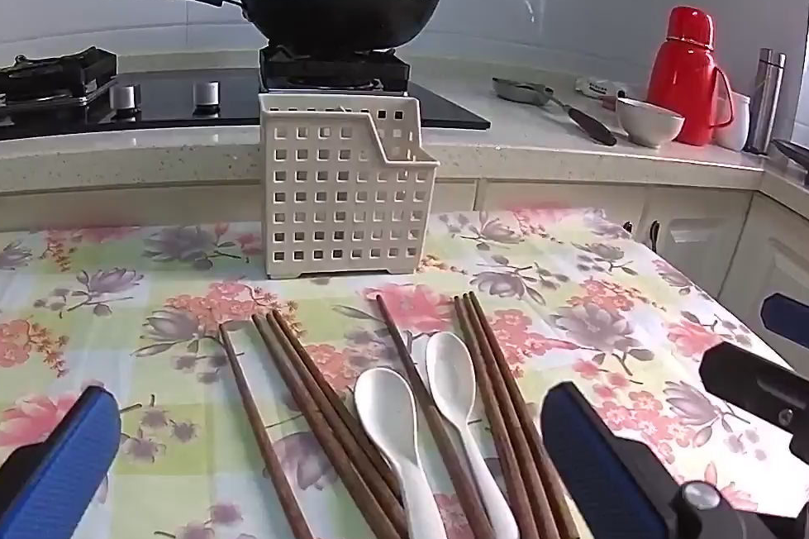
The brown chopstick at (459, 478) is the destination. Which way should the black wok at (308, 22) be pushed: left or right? right
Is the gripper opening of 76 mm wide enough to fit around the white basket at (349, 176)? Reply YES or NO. NO
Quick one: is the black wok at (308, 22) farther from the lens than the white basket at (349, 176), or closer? farther
